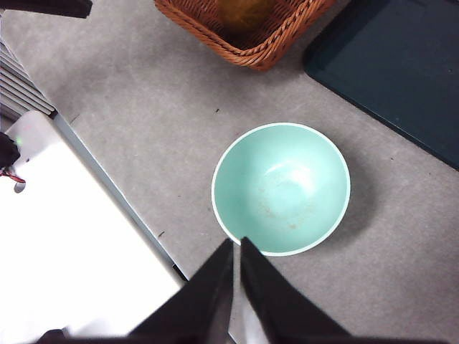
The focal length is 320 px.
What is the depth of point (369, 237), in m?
0.295
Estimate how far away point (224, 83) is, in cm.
39.7
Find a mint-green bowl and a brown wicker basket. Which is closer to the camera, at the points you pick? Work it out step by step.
Mint-green bowl: at (281, 188), depth: about 33.0 cm
Brown wicker basket: at (244, 32), depth: about 39.1 cm
Comparison: 33.0 < 39.1
Closer: mint-green bowl
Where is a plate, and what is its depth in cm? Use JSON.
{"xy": [401, 64], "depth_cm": 33.5}
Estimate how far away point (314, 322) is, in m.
0.070
